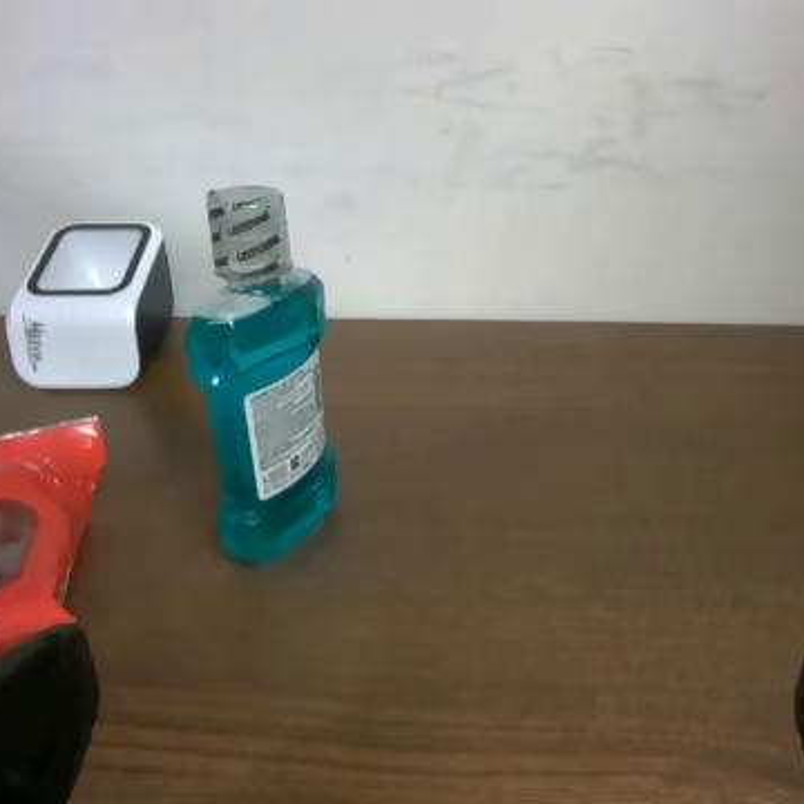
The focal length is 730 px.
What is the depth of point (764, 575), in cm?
35.3
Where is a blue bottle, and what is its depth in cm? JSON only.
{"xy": [257, 327], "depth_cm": 30.1}
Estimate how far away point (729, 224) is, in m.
0.58
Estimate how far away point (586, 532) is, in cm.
38.2
